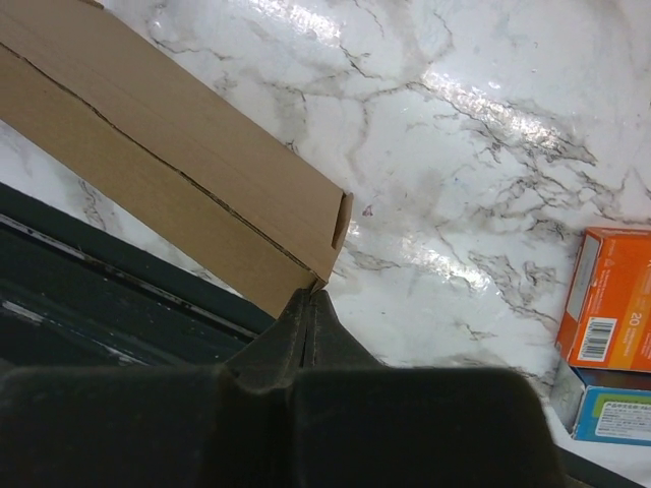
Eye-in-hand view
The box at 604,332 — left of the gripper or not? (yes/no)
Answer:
no
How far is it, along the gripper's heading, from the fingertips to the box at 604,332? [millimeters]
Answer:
49
